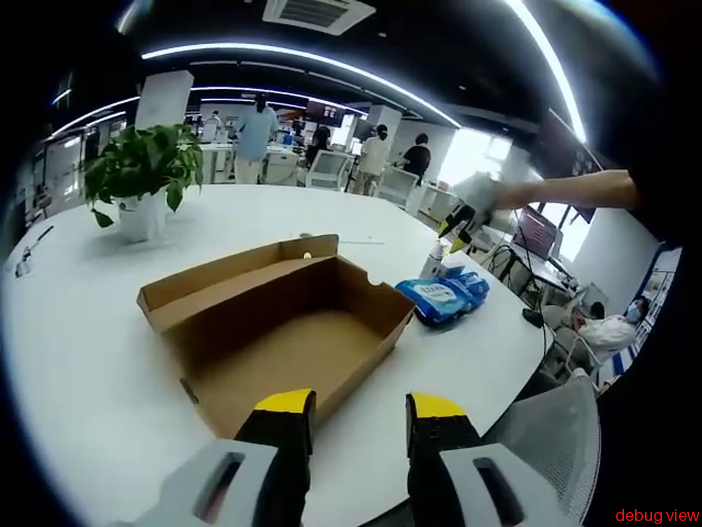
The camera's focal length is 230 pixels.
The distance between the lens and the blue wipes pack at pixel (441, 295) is 18 inches.
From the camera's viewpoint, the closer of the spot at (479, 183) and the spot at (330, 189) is the spot at (479, 183).
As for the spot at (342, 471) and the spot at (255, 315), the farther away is the spot at (255, 315).
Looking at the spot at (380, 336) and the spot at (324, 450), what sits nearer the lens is the spot at (324, 450).
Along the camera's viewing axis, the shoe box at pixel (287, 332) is 13 inches out.
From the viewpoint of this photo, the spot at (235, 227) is 21 inches away.
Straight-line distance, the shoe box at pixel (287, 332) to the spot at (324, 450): 7 inches.
